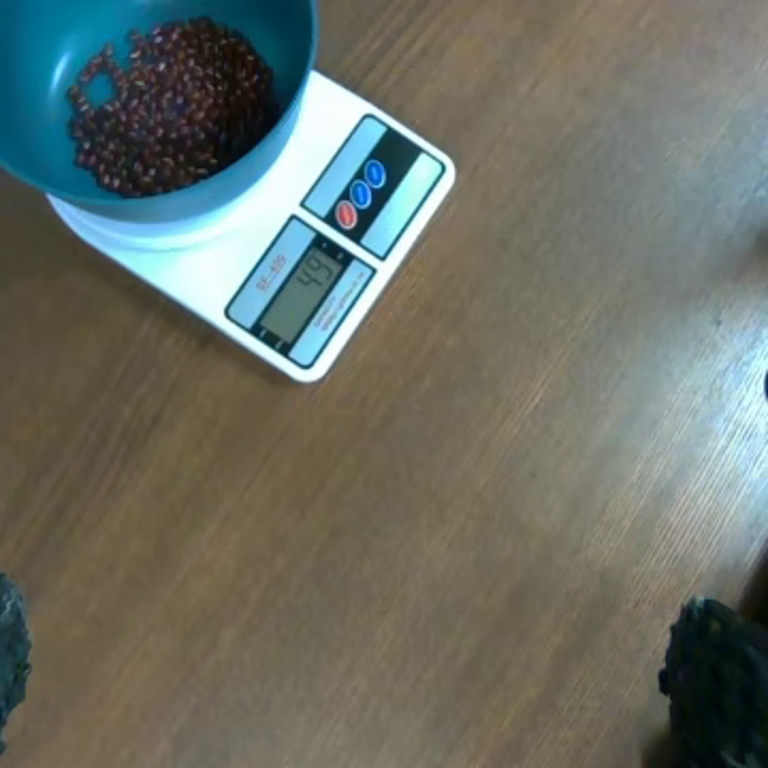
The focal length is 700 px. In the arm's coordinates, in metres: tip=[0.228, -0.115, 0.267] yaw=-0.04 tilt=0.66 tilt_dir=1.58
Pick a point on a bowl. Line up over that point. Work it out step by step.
Bowl: at (24, 43)
Going straight down, the gripper lands at: (375, 553)
Gap right in the image ≈ -0.180 m
Gap up in the image ≈ 0.252 m
Image right, in the arm's axes = (cos(yaw), sin(yaw)) = (cos(-0.04), sin(-0.04)) = (0.999, -0.040)
Image up, in the arm's axes = (-sin(yaw), cos(yaw)) = (0.040, 0.999)
Move = gap right * image right + gap up * image up = -0.180 * (0.999, -0.040) + 0.252 * (0.040, 0.999) = (-0.170, 0.259) m
Target = tip + move = (0.228, -0.115) + (-0.170, 0.259) = (0.058, 0.144) m
Distance to move = sqrt((-0.170)^2 + 0.259^2) = 0.310 m
Lined up before the move (within 0.02 m)? 0.310 >= 0.02, so no
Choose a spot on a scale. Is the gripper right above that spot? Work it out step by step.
Scale: at (280, 265)
Going straight down, the gripper lands at: (375, 553)
Gap right in the image ≈ -0.052 m
Gap up in the image ≈ 0.153 m
Image right, in the arm's axes = (cos(yaw), sin(yaw)) = (cos(-0.04), sin(-0.04)) = (0.999, -0.040)
Image up, in the arm's axes = (-sin(yaw), cos(yaw)) = (0.040, 0.999)
Move = gap right * image right + gap up * image up = -0.052 * (0.999, -0.040) + 0.153 * (0.040, 0.999) = (-0.046, 0.155) m
Target = tip + move = (0.228, -0.115) + (-0.046, 0.155) = (0.182, 0.040) m
Distance to move = sqrt((-0.046)^2 + 0.155^2) = 0.162 m
Lined up (within 0.02 m)? 0.162 >= 0.02, so no
